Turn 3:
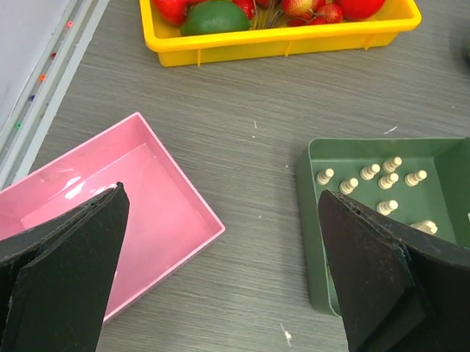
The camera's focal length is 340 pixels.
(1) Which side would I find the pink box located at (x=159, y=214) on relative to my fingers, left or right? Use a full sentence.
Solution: To line up with the pink box located at (x=159, y=214), the gripper must shift left.
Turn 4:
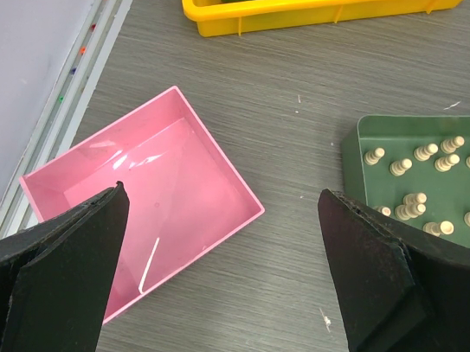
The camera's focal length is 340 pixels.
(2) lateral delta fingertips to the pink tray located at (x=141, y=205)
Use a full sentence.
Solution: Relative to the jaws, the side-to-side position of the pink tray located at (x=141, y=205) is 0.093 m to the left.
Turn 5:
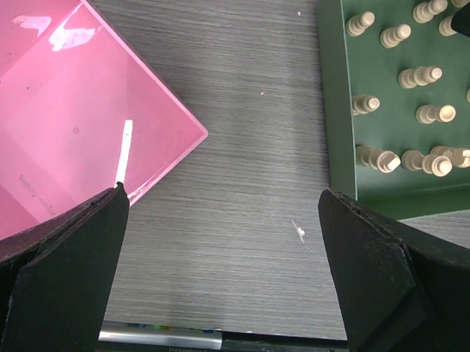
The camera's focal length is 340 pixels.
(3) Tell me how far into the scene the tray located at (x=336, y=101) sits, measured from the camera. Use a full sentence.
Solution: The distance between the lens and the tray located at (x=336, y=101) is 0.257 m.
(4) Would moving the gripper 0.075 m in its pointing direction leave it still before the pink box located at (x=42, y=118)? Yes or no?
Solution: yes
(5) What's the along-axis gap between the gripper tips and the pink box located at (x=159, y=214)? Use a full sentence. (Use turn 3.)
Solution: The forward offset of the pink box located at (x=159, y=214) from the gripper's fingertips along the tool axis is 0.110 m.
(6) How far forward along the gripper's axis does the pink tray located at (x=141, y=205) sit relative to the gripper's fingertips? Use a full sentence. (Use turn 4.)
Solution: The axial distance from the jaws to the pink tray located at (x=141, y=205) is 0.110 m.
